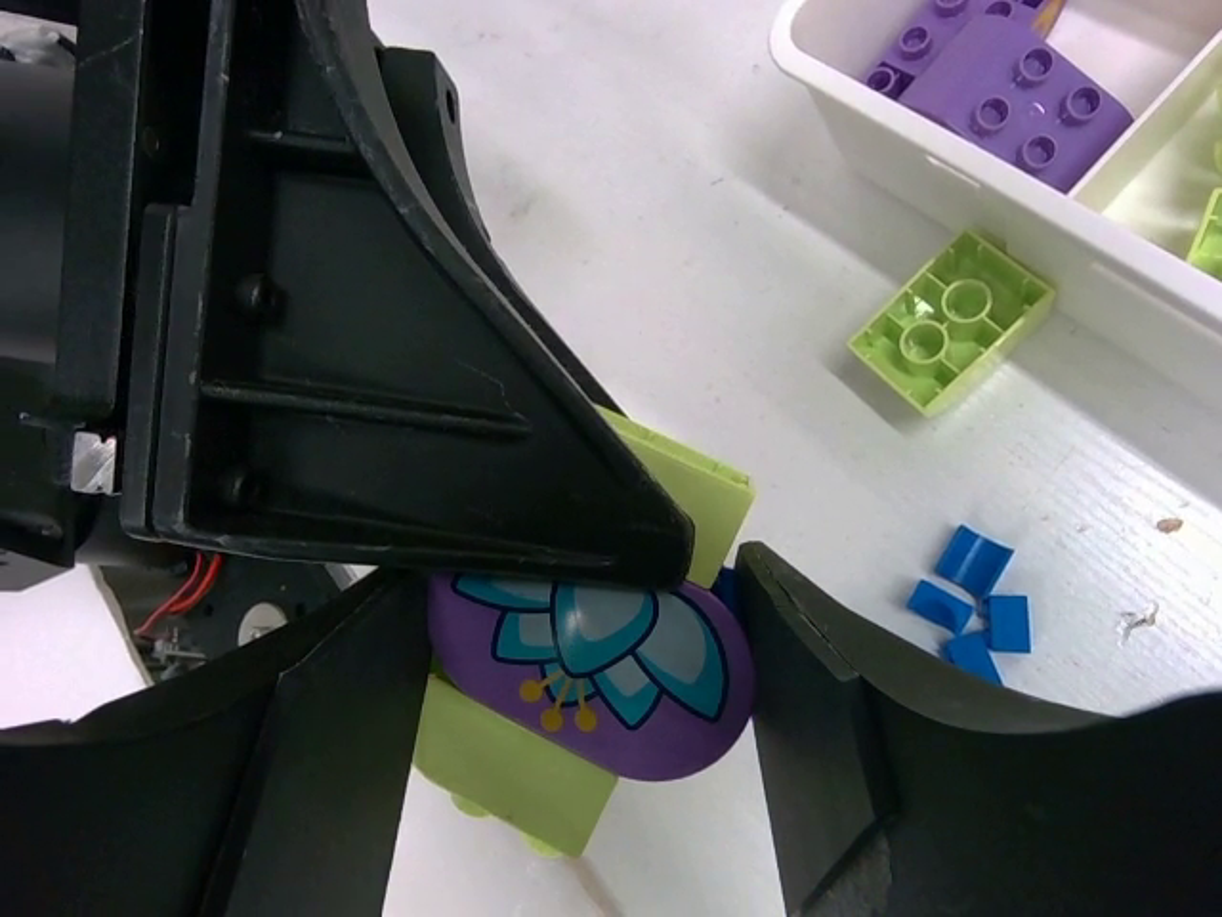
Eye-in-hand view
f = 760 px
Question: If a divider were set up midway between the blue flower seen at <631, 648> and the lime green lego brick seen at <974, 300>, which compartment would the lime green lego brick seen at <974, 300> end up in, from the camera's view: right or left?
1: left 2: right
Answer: 2

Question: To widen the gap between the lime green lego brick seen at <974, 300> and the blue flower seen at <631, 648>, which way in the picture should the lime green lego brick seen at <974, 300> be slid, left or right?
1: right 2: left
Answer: 1

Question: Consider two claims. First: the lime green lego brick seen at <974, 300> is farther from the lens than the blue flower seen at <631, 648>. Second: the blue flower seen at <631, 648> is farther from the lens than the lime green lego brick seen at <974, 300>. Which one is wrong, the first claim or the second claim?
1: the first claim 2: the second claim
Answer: 2

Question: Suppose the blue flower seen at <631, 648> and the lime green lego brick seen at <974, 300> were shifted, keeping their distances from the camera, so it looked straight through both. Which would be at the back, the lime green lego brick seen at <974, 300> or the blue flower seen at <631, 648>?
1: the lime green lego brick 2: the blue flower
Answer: 1

